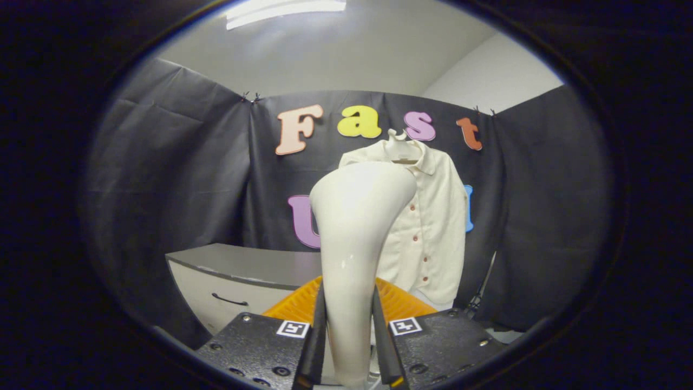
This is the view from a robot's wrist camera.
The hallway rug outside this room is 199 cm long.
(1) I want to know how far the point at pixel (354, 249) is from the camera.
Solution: 10.9 cm.
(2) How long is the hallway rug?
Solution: The hallway rug is 199 cm long.
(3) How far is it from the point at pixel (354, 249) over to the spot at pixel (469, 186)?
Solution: Around 102.7 cm, point to point.
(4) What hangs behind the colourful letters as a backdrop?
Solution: Black fabric curtains
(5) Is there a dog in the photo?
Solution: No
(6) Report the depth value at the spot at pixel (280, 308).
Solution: Maybe 8.2 cm.
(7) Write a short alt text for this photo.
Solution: Robot gripper holding a white object near a hanging cream shirt
